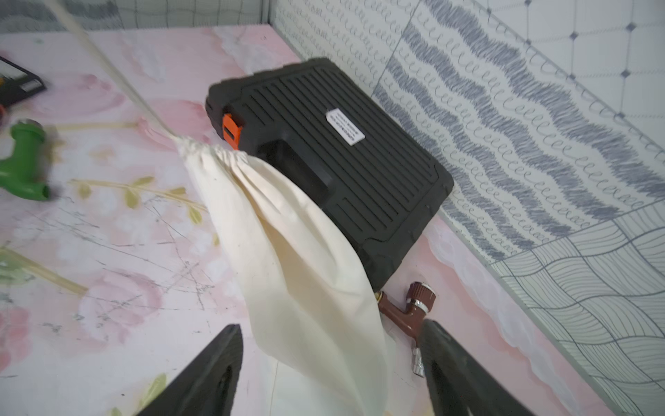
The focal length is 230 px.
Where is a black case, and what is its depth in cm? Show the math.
Location: (377, 184)
Edge pixels: (254, 74), (418, 237)
Size in the image = √((418 − 254)² + (237 − 74)²) = 231 px
Physical size ≈ 35.2 cm
Depth = focal length × physical size ÷ size in the image = 230 × 35.2 ÷ 231 = 35.0 cm
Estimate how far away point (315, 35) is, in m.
0.571
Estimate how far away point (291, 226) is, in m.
0.155
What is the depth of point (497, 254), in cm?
46.2
